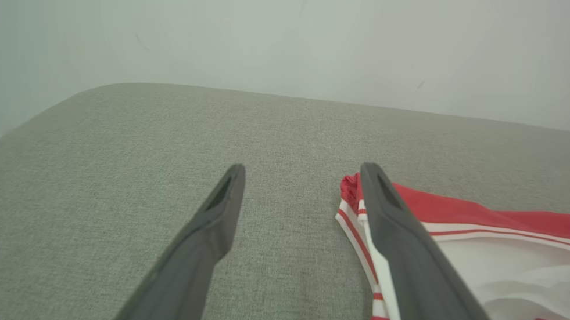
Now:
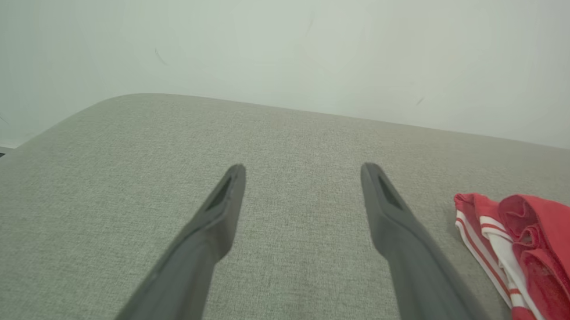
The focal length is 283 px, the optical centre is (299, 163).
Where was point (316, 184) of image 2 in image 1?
[314, 179]
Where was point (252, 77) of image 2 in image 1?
[242, 62]
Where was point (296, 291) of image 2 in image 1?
[294, 309]
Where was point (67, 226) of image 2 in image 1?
[30, 239]
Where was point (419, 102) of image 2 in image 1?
[419, 86]
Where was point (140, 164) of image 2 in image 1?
[116, 163]
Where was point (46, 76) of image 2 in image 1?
[22, 68]
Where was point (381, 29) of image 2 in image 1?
[379, 7]
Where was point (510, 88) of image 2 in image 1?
[515, 69]
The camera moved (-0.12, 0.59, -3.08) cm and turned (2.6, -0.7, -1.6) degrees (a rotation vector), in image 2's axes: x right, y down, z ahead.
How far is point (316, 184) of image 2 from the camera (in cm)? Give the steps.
Match in image 1: (314, 179)
Lens distortion: small
Corrected for the turn = (314, 179) rotated by (-2.6, 0.7, 1.6) degrees = (317, 192)
Shift in y = 192 - 184 = 8 px, too small to triangulate
Estimated depth ≈ 28.9 cm
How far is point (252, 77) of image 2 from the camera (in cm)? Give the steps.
Match in image 1: (242, 62)
Lens distortion: small
Corrected for the turn = (242, 62) rotated by (-2.6, 0.7, 1.6) degrees = (249, 75)
Shift in x = 249 - 252 = -3 px, too small to triangulate
Estimated depth ≈ 62.1 cm
